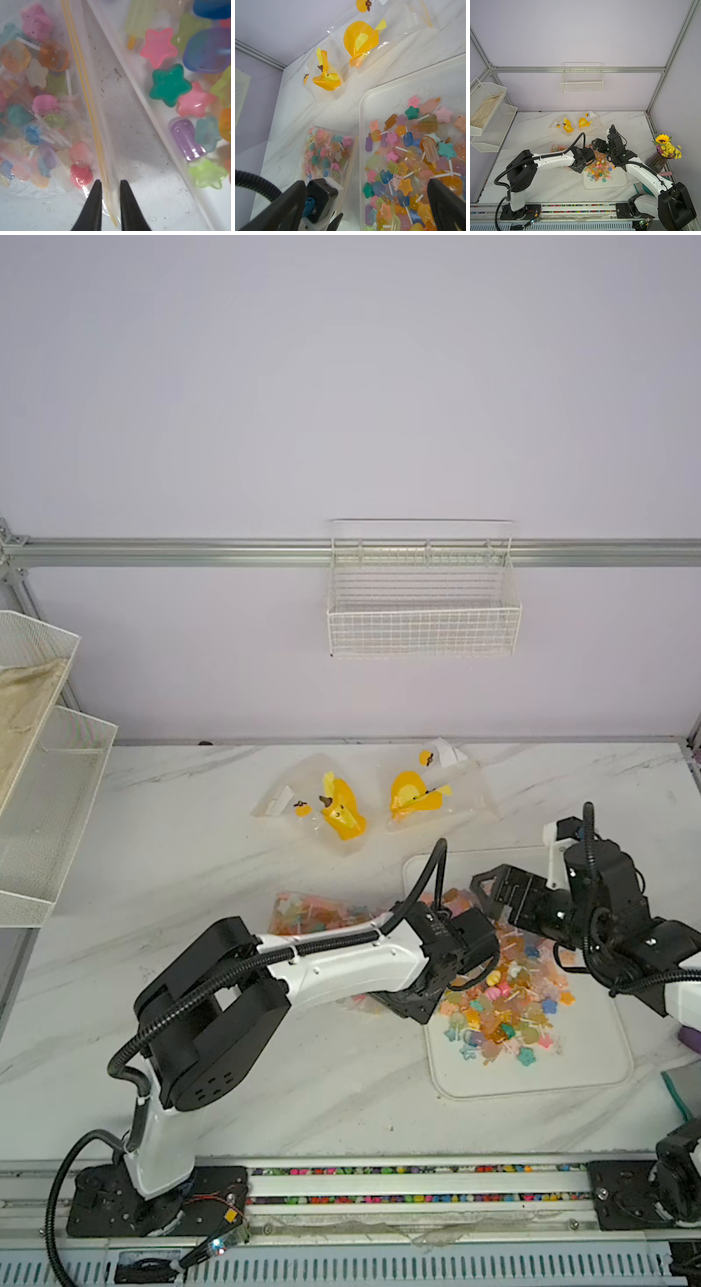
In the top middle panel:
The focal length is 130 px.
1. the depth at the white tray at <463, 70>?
Approximately 18.3 cm.
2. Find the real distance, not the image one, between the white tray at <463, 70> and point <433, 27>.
Approximately 10.8 cm.
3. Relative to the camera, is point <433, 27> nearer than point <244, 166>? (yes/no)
Yes.
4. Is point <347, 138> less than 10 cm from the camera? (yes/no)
No.
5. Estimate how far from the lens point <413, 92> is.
Approximately 22.9 cm.
